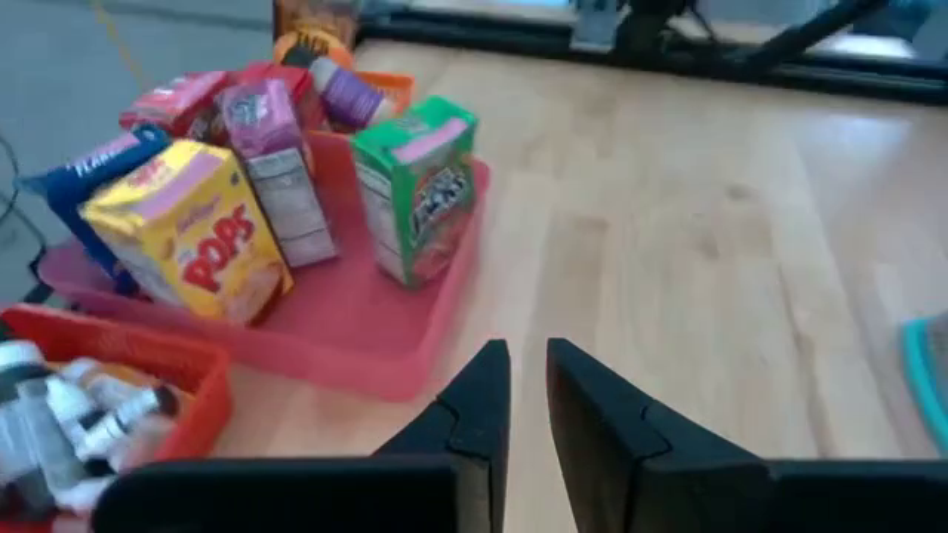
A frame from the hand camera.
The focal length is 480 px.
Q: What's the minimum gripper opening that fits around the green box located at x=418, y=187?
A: Approx. 7.4 cm.
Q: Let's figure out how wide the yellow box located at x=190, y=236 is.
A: Approx. 11.6 cm.
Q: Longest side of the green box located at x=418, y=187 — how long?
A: Approx. 12.1 cm.
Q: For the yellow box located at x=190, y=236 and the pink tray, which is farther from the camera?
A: The pink tray.
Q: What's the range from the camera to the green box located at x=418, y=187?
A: Approx. 29.8 cm.
